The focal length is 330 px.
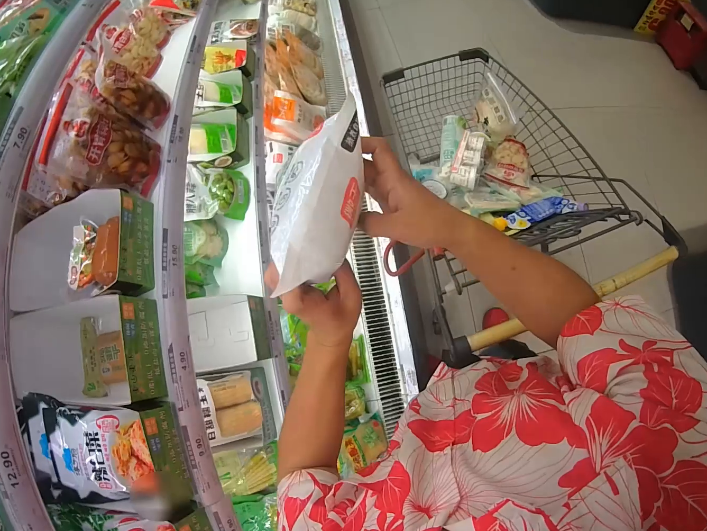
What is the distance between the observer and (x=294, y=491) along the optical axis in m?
0.310

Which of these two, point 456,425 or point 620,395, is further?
point 456,425

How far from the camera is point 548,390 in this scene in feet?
0.748

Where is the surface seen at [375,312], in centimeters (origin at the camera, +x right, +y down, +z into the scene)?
(6.7, 14.5, 100.9)

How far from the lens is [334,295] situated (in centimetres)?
33.3

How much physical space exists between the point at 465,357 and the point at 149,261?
0.476 m

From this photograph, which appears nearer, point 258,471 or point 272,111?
point 258,471

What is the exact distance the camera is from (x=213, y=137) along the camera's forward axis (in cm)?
70.4

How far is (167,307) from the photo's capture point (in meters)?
0.383

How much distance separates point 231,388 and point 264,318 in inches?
6.50

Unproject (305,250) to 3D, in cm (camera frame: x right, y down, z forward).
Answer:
(-3.2, -1.0, 21.9)

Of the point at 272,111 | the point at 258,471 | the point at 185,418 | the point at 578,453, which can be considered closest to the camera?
the point at 578,453

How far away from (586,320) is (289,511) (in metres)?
0.375

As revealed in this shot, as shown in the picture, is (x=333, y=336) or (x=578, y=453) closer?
(x=578, y=453)

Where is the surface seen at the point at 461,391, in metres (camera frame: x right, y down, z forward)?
(0.137, 0.160, 0.379)

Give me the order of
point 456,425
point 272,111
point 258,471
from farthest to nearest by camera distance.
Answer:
point 272,111
point 258,471
point 456,425

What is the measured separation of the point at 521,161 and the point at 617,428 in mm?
881

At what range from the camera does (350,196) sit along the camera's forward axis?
0.811 feet

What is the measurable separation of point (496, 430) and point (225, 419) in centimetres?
52.6

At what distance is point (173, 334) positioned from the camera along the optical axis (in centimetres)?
38.1

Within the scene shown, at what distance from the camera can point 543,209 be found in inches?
27.92

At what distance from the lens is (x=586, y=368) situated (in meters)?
0.210

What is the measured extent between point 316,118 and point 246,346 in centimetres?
79.5
